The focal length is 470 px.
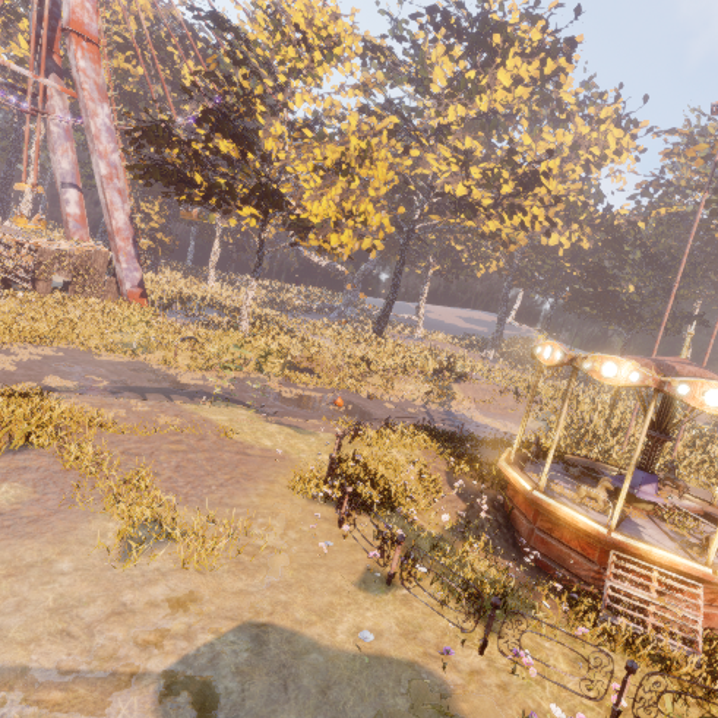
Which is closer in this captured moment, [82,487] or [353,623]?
[353,623]

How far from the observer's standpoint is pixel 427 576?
8703mm

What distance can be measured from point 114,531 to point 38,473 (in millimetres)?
2577

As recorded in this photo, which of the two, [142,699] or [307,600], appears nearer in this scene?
[142,699]

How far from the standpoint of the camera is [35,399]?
13083 millimetres

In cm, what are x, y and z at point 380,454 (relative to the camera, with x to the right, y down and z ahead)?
(77, 307, 1506)

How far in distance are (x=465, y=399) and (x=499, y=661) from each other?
977 inches

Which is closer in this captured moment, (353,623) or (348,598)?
(353,623)

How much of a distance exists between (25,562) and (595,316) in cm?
5691

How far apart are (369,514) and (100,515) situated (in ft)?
18.0

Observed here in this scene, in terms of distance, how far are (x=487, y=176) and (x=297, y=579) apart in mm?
33683

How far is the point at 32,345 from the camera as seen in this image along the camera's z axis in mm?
21102

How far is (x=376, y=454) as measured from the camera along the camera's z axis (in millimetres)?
14552

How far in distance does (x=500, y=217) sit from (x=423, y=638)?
1414 inches

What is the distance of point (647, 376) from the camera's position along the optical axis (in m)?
9.64

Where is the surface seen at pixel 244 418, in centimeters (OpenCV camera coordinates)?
(-385, 206, 1641)

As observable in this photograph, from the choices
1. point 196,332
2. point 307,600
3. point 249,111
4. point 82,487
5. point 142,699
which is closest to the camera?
point 142,699

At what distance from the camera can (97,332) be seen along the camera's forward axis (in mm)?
24522

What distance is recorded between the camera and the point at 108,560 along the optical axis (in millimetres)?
7638

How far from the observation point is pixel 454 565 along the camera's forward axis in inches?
404

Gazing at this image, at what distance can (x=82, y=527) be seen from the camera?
844 centimetres

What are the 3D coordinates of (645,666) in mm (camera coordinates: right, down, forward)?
(5155, 5501, 8028)

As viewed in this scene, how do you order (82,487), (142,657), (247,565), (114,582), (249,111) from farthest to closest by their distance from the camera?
(249,111), (82,487), (247,565), (114,582), (142,657)
